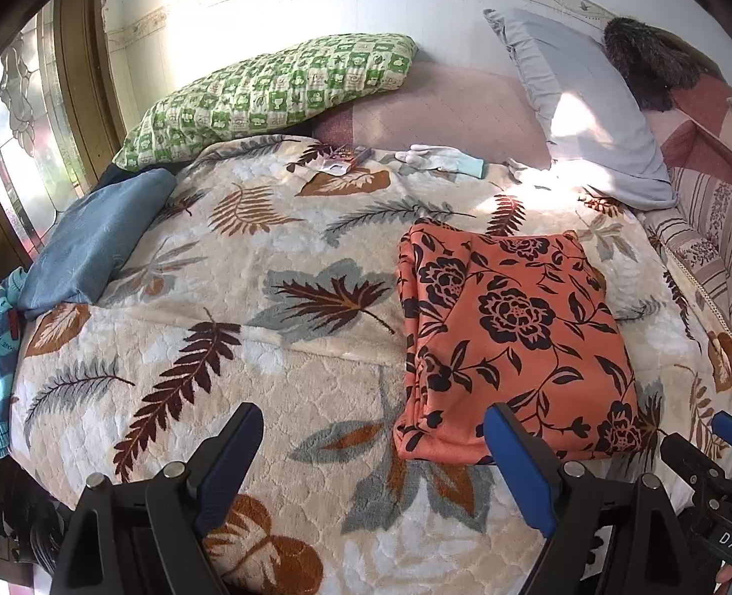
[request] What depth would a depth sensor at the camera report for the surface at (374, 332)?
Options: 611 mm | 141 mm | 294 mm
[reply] 294 mm
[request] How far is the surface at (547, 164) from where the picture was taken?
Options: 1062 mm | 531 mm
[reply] 531 mm
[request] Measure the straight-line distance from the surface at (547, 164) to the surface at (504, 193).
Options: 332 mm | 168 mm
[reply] 168 mm
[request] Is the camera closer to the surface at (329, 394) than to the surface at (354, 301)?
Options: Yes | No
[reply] Yes
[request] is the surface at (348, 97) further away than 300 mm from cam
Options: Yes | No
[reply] Yes
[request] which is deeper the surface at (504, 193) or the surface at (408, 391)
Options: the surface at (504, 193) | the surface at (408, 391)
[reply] the surface at (504, 193)
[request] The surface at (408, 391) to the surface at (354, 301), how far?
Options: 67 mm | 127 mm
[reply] 127 mm
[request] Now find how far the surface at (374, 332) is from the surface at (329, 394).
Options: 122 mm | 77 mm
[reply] 77 mm
